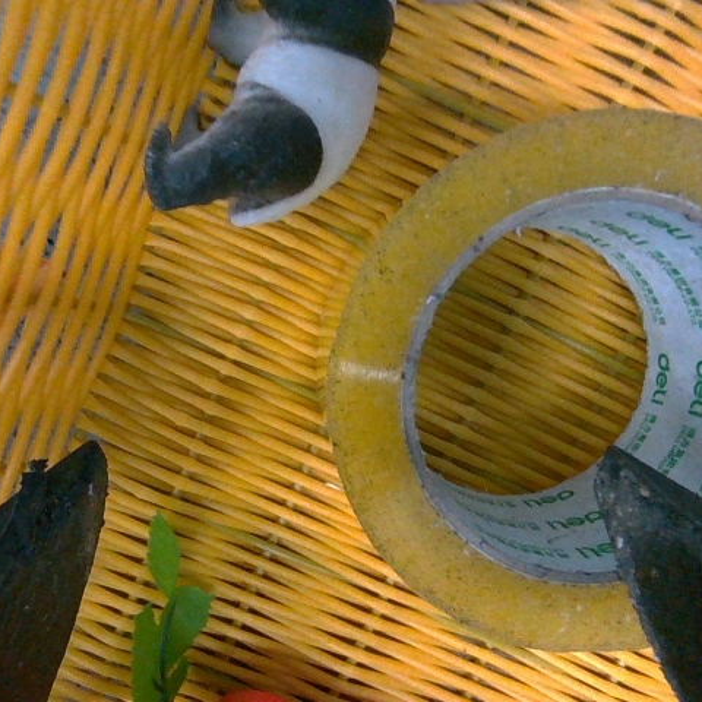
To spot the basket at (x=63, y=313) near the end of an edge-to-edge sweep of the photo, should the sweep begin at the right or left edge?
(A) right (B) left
A
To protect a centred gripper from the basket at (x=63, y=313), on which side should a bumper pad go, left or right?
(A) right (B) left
B
